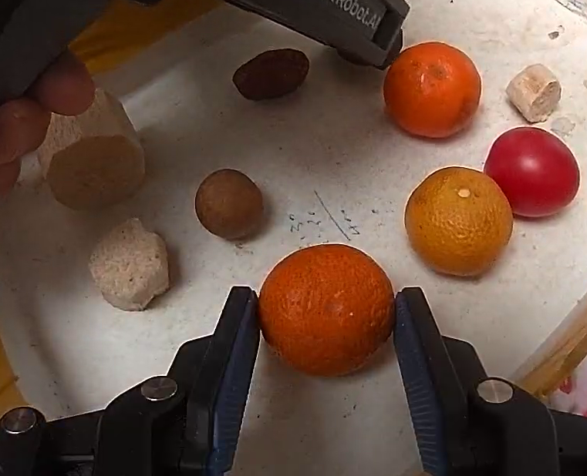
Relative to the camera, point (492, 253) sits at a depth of 128 mm.
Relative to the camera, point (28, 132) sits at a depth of 94 mm.
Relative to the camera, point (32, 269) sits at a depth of 154 mm.
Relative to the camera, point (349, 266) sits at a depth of 117 mm.
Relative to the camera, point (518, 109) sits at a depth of 167 mm.
